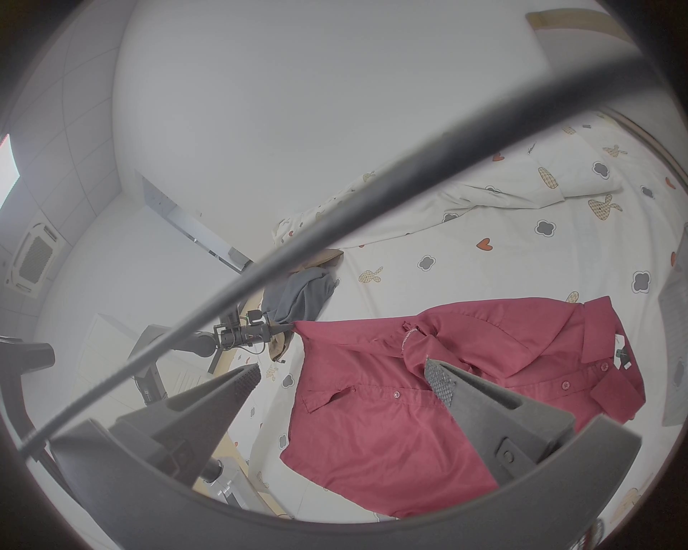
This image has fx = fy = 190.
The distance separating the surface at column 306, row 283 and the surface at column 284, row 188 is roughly 0.93m.
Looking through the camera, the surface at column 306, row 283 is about 0.62m away.
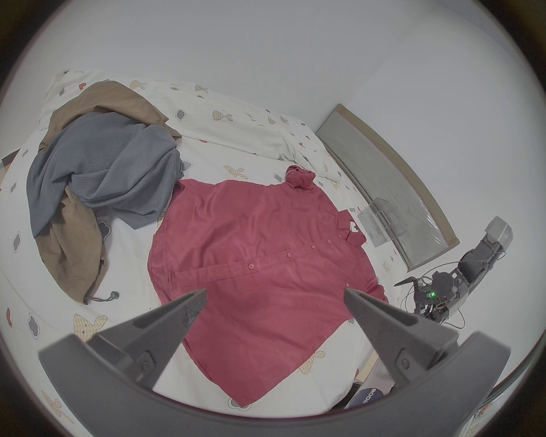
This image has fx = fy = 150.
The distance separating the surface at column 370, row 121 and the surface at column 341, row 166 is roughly 0.52m.
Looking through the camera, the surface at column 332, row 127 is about 1.19m away.
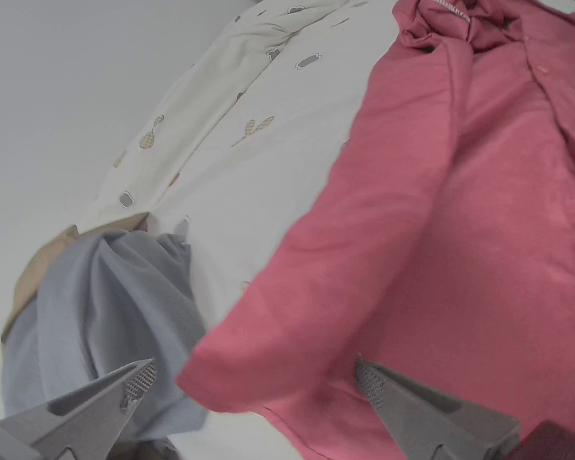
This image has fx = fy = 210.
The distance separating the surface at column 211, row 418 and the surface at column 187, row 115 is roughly 0.47m.
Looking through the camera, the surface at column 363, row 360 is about 0.09m away.
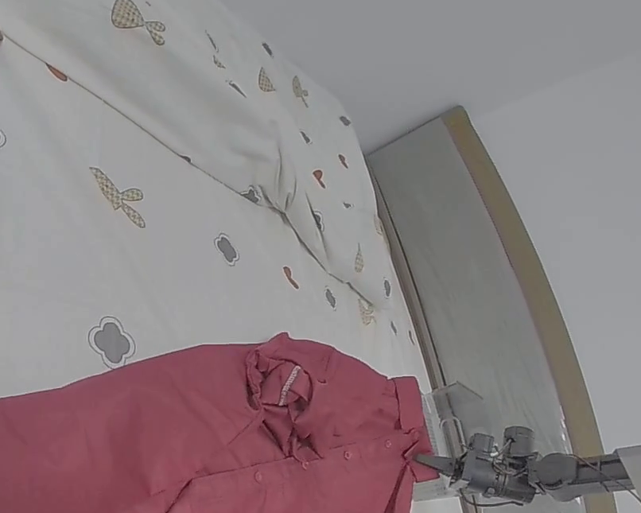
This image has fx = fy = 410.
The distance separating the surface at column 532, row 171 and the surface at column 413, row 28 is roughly 0.62m.
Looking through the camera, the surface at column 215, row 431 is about 0.37m away.
